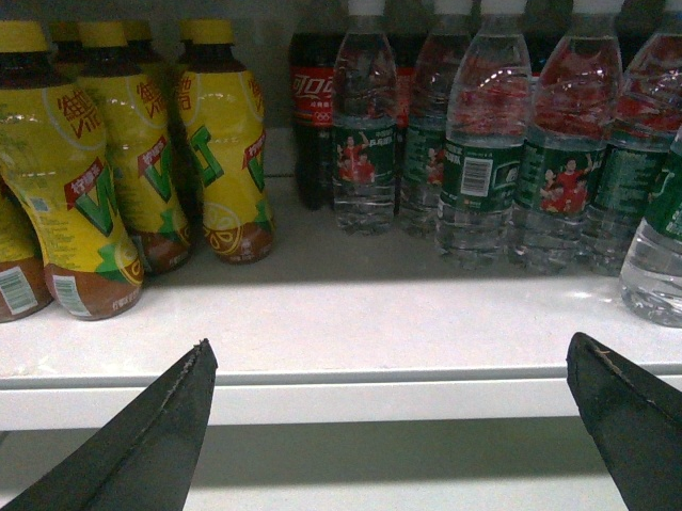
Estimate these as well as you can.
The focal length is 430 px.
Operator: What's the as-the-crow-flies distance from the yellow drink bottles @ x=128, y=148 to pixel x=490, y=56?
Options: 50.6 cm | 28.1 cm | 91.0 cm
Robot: 28.1 cm
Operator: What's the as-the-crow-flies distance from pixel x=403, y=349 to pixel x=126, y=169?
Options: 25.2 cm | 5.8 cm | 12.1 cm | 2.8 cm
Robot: 25.2 cm
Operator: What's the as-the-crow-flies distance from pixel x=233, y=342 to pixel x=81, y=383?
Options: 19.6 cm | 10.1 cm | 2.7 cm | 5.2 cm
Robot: 10.1 cm
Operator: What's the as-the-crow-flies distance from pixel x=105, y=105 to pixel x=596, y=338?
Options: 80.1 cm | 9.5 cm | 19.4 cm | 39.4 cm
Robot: 39.4 cm
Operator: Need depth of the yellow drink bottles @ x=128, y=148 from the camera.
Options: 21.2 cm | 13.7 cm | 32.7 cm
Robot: 32.7 cm
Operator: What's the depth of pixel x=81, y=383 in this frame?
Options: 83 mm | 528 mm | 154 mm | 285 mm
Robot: 285 mm
